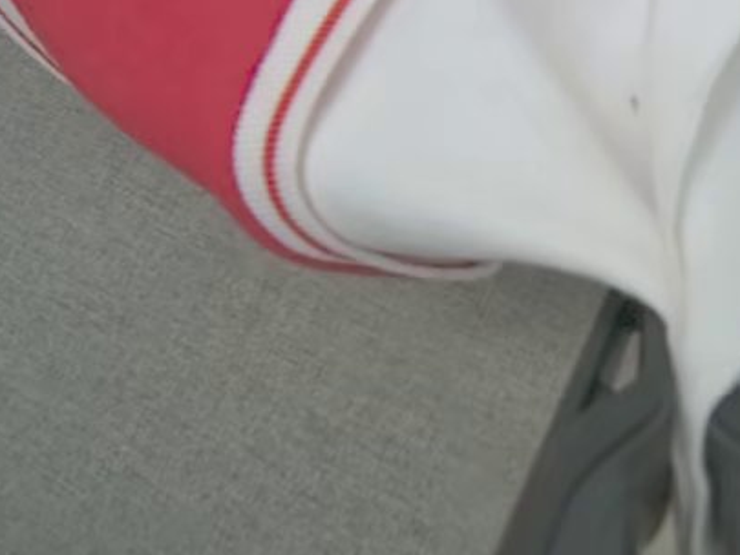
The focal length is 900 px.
Can you tell how far point (344, 198) is from the camera (cm)?

13.1 cm

In terms of depth, which comes first from the camera: point (446, 167) or point (165, 552)?

point (446, 167)

I'd like the distance from the camera to point (565, 41). (Unit: cm)

12.7 cm

which one is more distant point (178, 378) or point (357, 75)

point (178, 378)

How far is point (337, 161) from me, looking through this camera (cm)?

13.1 cm

